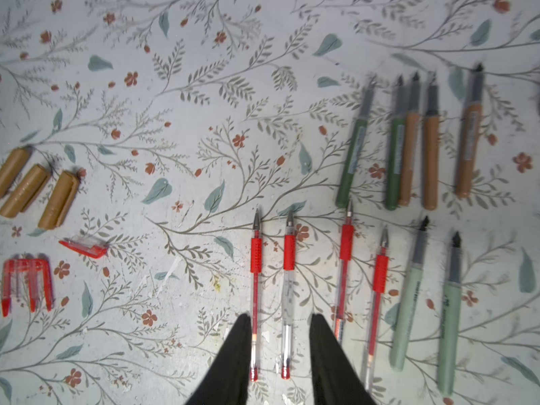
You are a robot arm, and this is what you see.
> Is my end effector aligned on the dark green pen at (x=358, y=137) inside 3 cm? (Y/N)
N
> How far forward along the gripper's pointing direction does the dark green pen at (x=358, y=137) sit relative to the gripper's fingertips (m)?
approximately 0.151 m
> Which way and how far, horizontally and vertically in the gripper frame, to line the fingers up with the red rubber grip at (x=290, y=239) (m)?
right: 0.005 m, then down: 0.035 m
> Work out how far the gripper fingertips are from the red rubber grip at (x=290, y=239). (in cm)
approximately 11.3 cm
